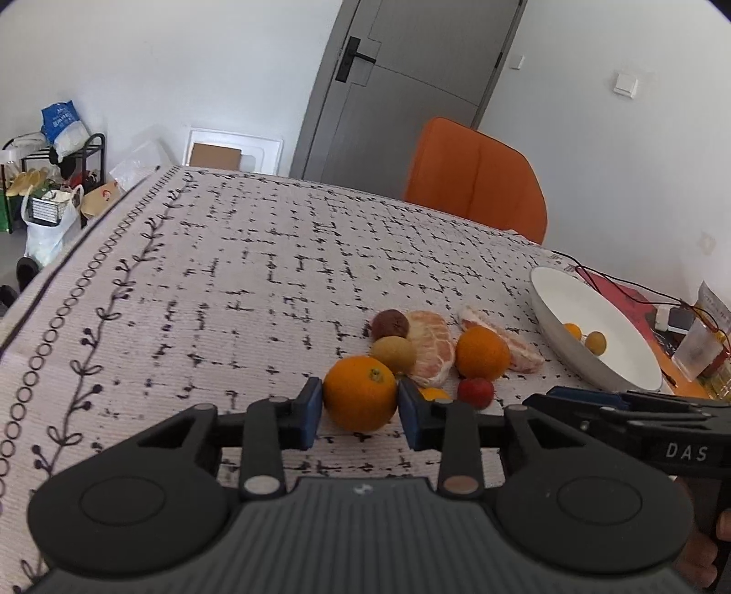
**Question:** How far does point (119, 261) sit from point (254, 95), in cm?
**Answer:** 148.0

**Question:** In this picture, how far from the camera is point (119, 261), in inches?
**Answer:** 8.2

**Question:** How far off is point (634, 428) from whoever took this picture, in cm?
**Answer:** 10.4

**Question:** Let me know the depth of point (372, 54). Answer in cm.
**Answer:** 127.8

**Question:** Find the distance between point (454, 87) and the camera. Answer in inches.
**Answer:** 57.0

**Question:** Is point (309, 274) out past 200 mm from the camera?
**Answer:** Yes

